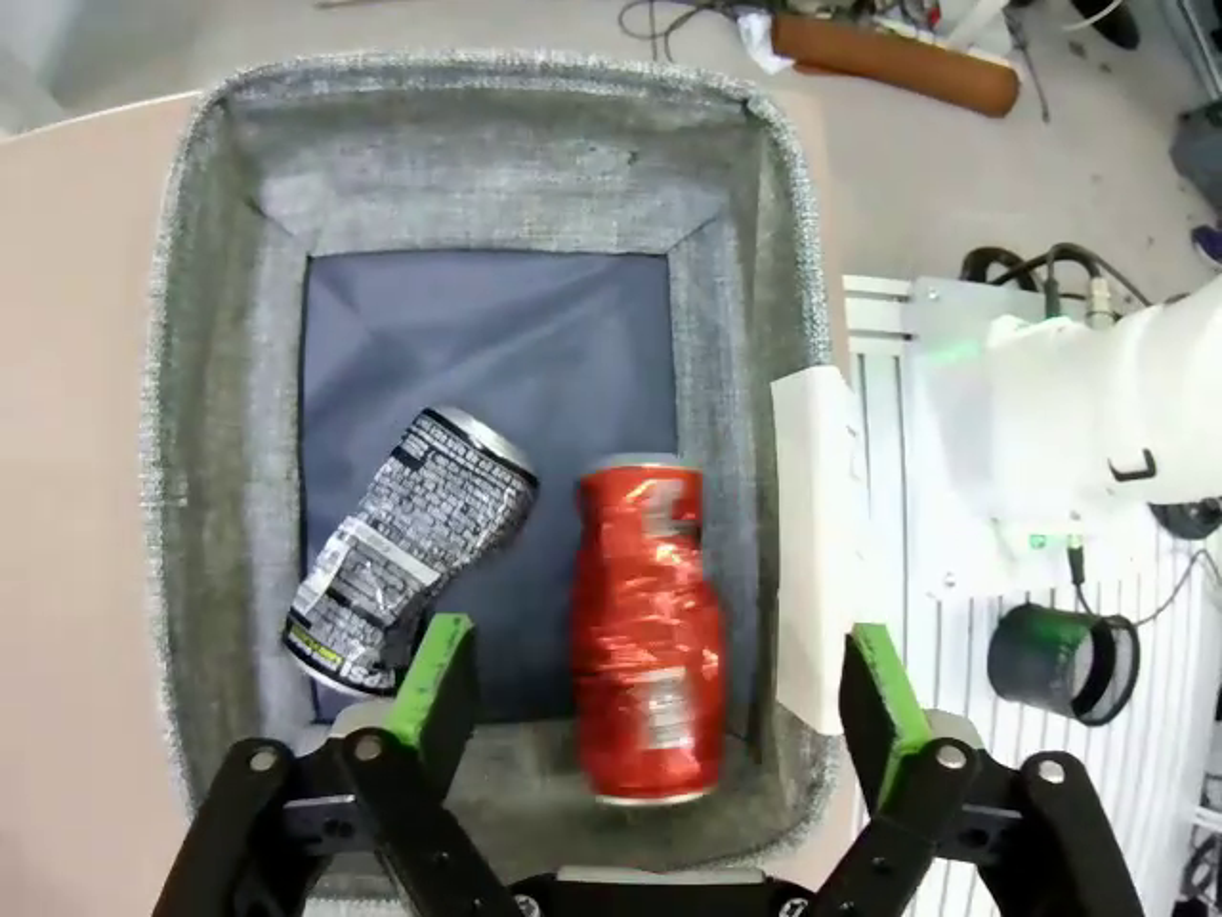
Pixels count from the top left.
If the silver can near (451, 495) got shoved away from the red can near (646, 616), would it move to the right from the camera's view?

no

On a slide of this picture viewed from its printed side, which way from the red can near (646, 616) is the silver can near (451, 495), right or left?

left

